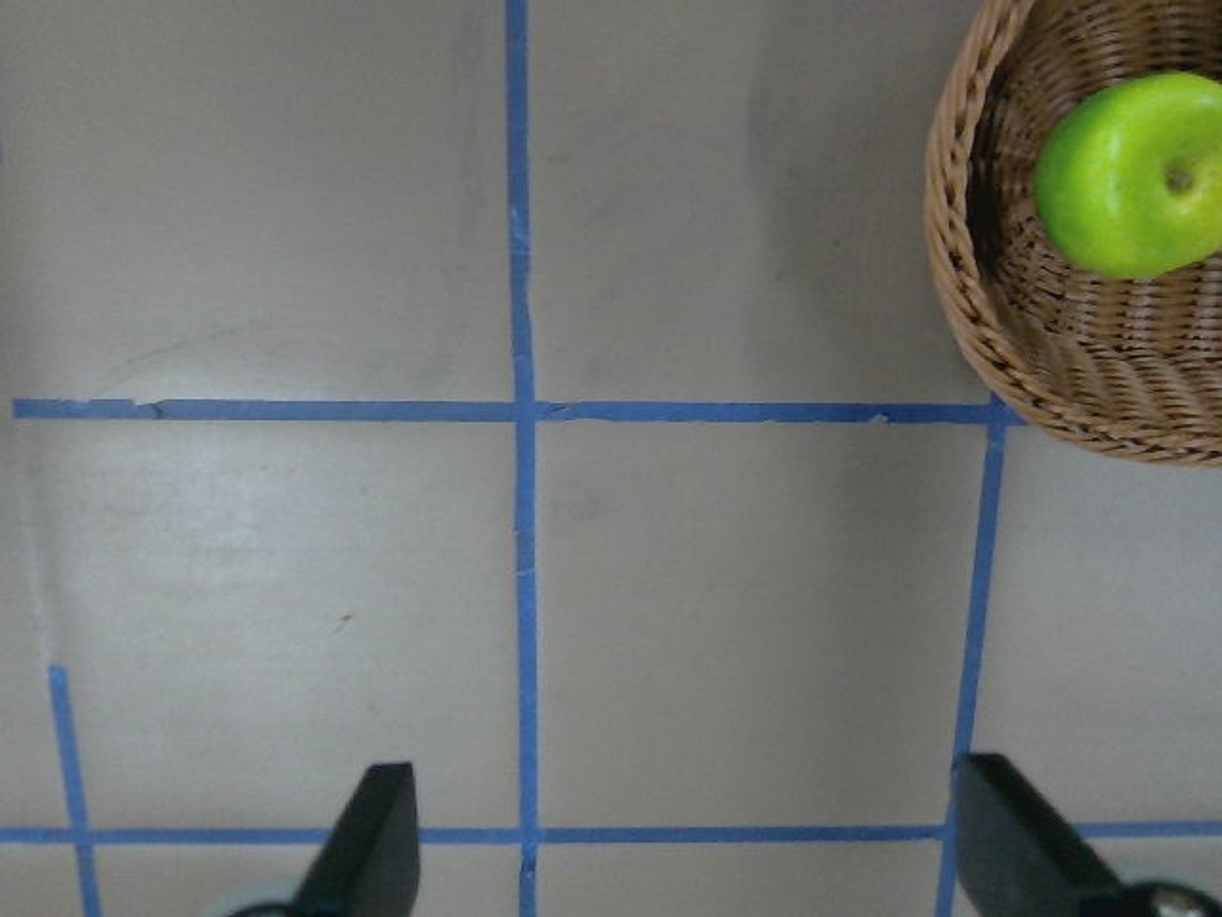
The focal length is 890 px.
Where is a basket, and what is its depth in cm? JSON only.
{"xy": [1110, 363], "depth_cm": 41.6}
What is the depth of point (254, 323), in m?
0.42
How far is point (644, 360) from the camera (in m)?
0.43
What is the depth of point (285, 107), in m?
0.40
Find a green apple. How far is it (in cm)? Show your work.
Location: (1131, 163)
Edges: (1128, 81), (1128, 277)
Span in the image = 277 - 81 = 196 px
True span: about 7.5 cm
Depth = focal length * true span / span in the image = 890 * 7.5 / 196 = 34.1 cm
